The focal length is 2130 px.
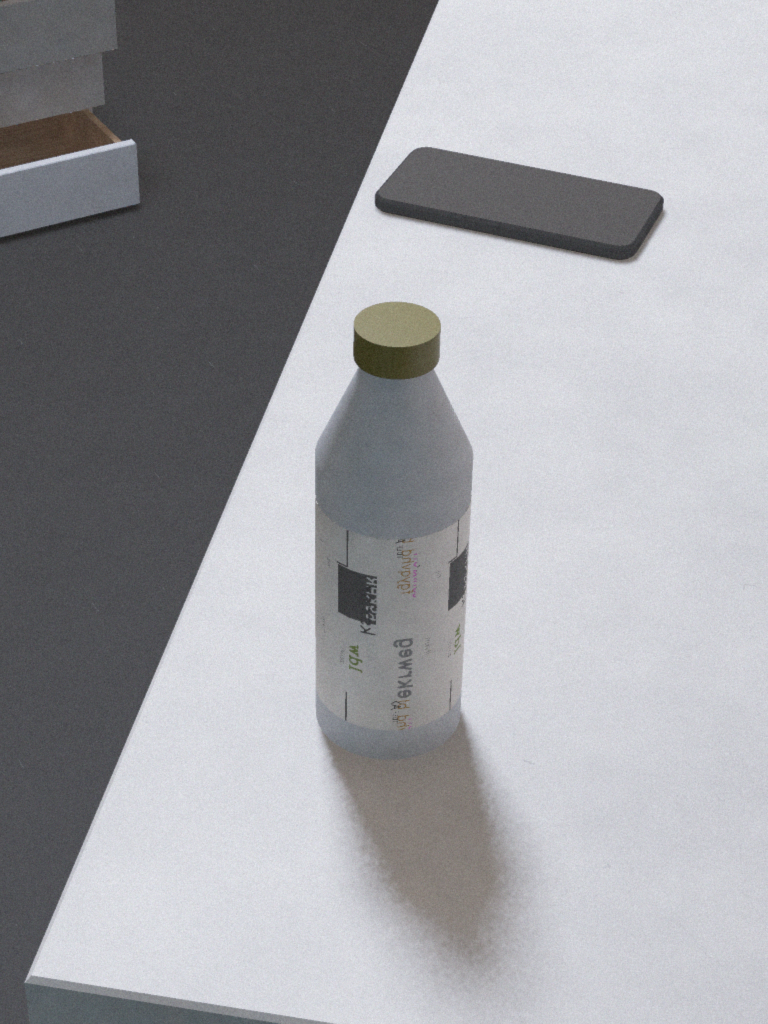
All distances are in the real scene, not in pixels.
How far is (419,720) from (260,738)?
2.51 inches

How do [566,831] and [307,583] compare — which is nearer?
[566,831]

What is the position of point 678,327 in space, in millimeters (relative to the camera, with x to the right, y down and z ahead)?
(148, -93, 1068)

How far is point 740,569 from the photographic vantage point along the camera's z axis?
2.981 feet

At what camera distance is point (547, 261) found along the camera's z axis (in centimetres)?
112.0

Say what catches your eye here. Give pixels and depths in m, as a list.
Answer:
- bottle [392, 544]: 0.749 m

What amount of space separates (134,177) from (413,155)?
4.203 ft

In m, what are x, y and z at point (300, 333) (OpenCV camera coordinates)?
(-0.042, -0.089, 1.058)

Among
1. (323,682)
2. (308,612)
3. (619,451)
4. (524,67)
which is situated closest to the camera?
(323,682)

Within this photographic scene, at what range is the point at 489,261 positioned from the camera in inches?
44.04

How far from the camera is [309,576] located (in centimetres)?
90.0

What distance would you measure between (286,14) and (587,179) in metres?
1.824

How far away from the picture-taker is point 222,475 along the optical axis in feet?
6.673

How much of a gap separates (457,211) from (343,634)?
42.3 cm

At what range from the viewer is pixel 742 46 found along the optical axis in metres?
1.345

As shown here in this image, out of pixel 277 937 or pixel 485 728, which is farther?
pixel 485 728

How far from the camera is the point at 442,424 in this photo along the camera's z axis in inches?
29.11

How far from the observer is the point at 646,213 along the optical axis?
3.763 ft
